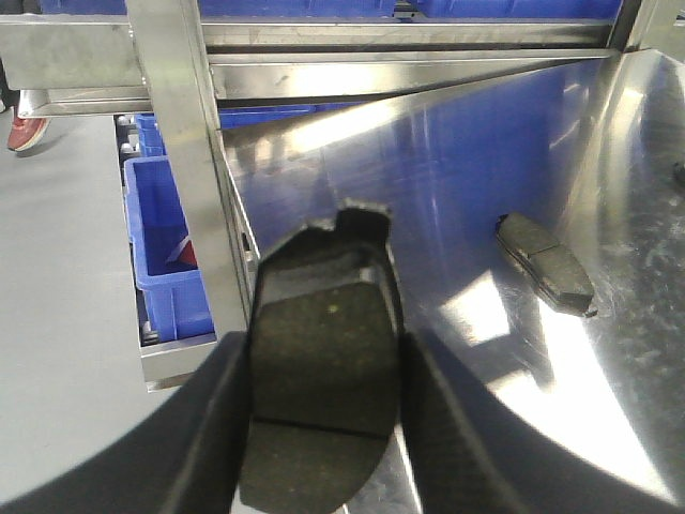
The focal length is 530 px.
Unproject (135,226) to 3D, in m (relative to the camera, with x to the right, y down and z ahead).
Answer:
(-0.333, -0.012, 0.903)

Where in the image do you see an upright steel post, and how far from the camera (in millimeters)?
(177, 127), 568 millimeters

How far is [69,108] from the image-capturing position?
578mm

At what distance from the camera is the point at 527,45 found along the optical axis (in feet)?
2.404

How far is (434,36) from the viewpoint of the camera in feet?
2.208

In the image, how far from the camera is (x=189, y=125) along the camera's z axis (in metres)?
0.572

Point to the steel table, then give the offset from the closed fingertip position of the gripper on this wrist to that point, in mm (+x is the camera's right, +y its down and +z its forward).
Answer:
[451,162], offset (124, -104, 425)

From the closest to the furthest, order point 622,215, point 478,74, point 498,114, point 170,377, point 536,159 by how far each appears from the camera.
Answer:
point 622,215 → point 536,159 → point 498,114 → point 478,74 → point 170,377

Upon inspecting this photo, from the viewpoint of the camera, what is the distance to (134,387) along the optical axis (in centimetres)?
124.0

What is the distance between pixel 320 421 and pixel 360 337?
22mm

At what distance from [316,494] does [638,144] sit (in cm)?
56.8

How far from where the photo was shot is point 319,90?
0.617 meters

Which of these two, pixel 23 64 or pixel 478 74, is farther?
pixel 478 74

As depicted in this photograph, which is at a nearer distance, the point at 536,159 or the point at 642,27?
the point at 536,159

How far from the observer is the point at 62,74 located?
21.36 inches

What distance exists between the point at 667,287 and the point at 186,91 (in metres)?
0.470

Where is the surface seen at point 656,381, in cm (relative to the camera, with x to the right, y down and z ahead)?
(21.5, 9.8, 35.2)

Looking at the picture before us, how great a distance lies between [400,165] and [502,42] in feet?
0.976

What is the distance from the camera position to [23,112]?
55.5cm
